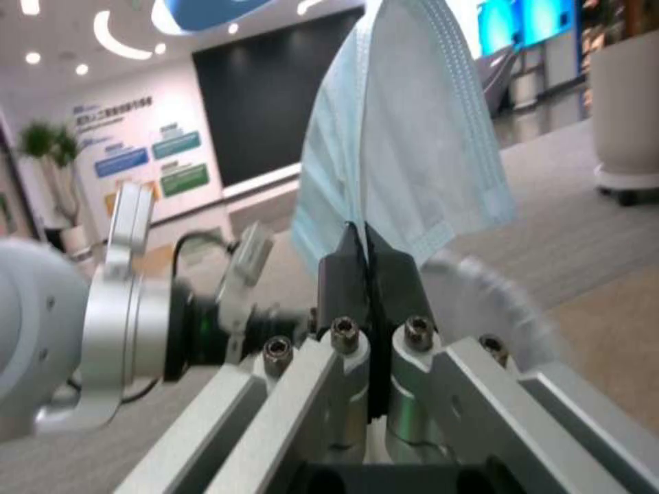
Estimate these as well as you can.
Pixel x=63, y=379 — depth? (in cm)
Roughly 23.3 cm
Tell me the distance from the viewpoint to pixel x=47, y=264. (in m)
Roughly 0.228 m
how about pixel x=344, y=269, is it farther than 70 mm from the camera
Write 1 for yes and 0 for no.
1
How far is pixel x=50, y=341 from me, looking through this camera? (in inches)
Roughly 8.6 in
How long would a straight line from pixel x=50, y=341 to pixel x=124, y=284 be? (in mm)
Roughly 53 mm
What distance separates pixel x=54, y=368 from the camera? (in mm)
Roughly 224 mm
